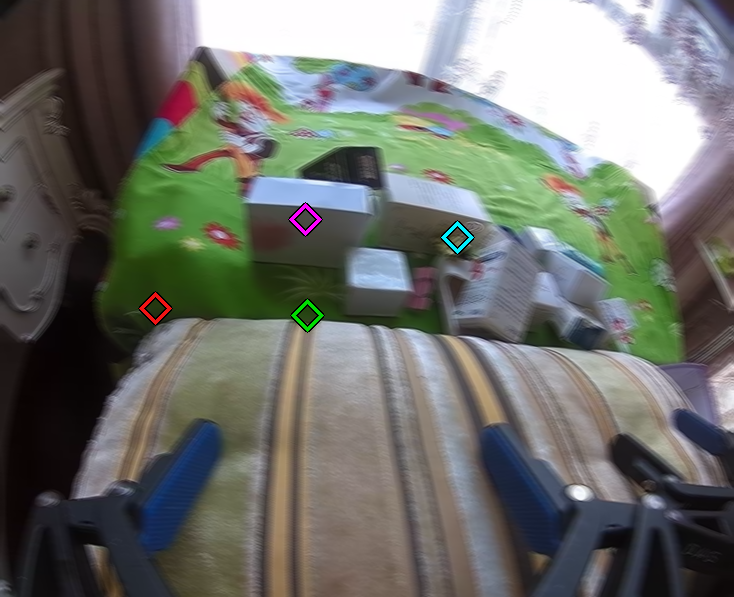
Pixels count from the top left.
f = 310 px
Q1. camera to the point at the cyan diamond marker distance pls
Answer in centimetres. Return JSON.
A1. {"answer_cm": 26.5}

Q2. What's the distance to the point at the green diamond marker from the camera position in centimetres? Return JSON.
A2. {"answer_cm": 22.7}

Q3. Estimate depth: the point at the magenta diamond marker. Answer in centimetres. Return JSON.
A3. {"answer_cm": 21.5}

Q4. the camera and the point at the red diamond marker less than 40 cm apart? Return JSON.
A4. {"answer": true}

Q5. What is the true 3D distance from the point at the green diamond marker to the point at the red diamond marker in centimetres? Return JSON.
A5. {"answer_cm": 12.2}

